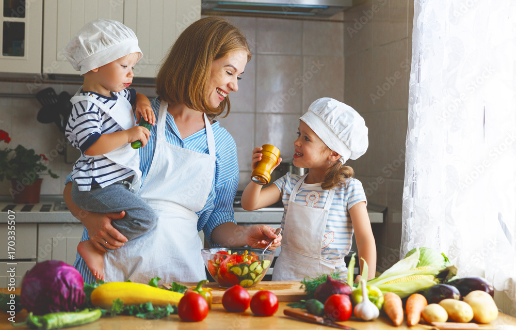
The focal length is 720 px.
* **distance between the surface at (504, 144) and the glass salad bowl at (237, 265):** 1.01 meters.
* **distance between the red onion at (331, 289) and the purple cabbage at (52, 288):** 0.69 meters.
* **distance between the white chef hat at (100, 44) and the yellow zucchini at (132, 294):** 0.80 meters.
* **distance between the eggplant at (472, 285) and the surface at (328, 231):** 0.66 meters.
* **distance between the surface at (148, 207) and the surface at (464, 131):** 1.13 meters.
* **the glass salad bowl depth estimate:** 1.96 meters.
* **the yellow zucchini at (132, 294) z-depth:** 1.79 meters.
